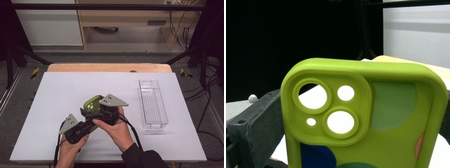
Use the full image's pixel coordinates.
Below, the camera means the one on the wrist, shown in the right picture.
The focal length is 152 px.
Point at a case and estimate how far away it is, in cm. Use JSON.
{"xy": [362, 118], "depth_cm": 7.2}
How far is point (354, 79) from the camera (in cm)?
6.6
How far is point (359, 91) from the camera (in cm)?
6.8
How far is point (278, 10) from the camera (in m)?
0.934
